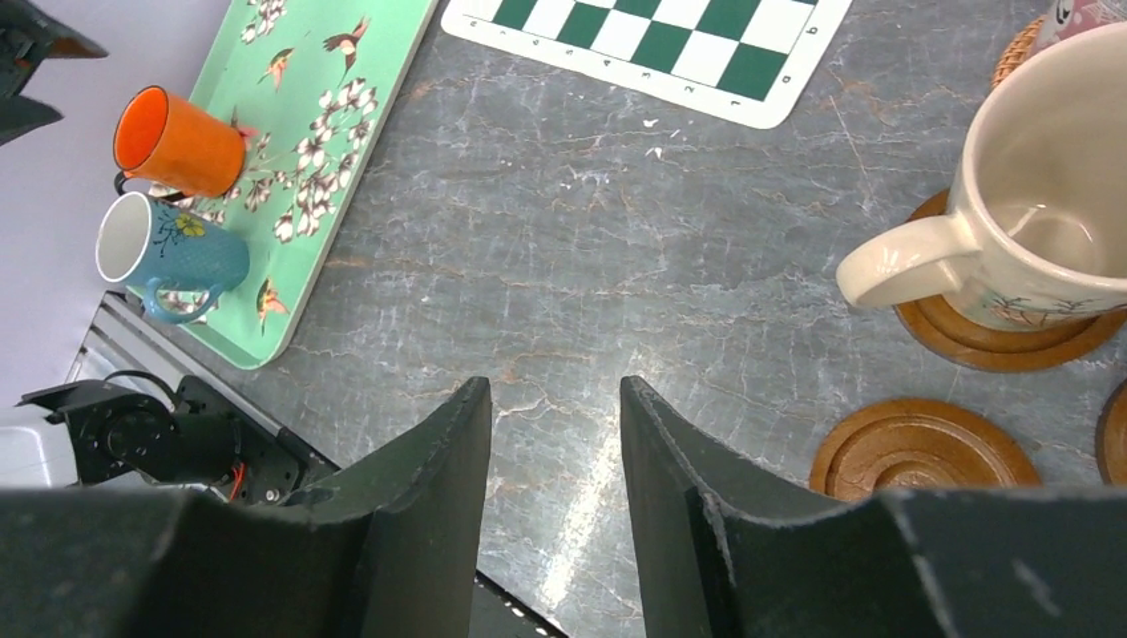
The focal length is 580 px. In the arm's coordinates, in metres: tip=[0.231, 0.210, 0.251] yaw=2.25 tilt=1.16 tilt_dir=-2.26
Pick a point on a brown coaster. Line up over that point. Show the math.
Brown coaster: pixel (997, 338)
Where the gripper would land: (721, 428)
Gap right in the image ~ 0.148 m
Gap up in the image ~ 0.044 m
Image right, in the arm's axes = (cos(yaw), sin(yaw)) = (cos(2.25), sin(2.25)) = (-0.628, 0.778)
Image up, in the arm's axes = (-sin(yaw), cos(yaw)) = (-0.778, -0.628)
Move = gap right * image right + gap up * image up = 0.148 * (-0.628, 0.778) + 0.044 * (-0.778, -0.628) = (-0.127, 0.088) m
Goal = tip + move = (0.231, 0.210) + (-0.127, 0.088) = (0.104, 0.298) m
Distance to move = sqrt((-0.127)**2 + 0.088**2) = 0.155 m
Lined up before moving (within 0.02 m)? 0.155 >= 0.02, so no
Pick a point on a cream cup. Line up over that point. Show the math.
Cream cup: pixel (1037, 212)
Where the gripper would land: (721, 428)
Gap right in the image ~ 0.173 m
Gap up in the image ~ 0.107 m
Image right, in the arm's axes = (cos(yaw), sin(yaw)) = (cos(2.25), sin(2.25)) = (-0.628, 0.778)
Image up, in the arm's axes = (-sin(yaw), cos(yaw)) = (-0.778, -0.628)
Move = gap right * image right + gap up * image up = 0.173 * (-0.628, 0.778) + 0.107 * (-0.778, -0.628) = (-0.192, 0.067) m
Goal = tip + move = (0.231, 0.210) + (-0.192, 0.067) = (0.039, 0.277) m
Distance to move = sqrt((-0.192)**2 + 0.067**2) = 0.203 m
Lined up before moving (within 0.02 m)? 0.203 >= 0.02, so no
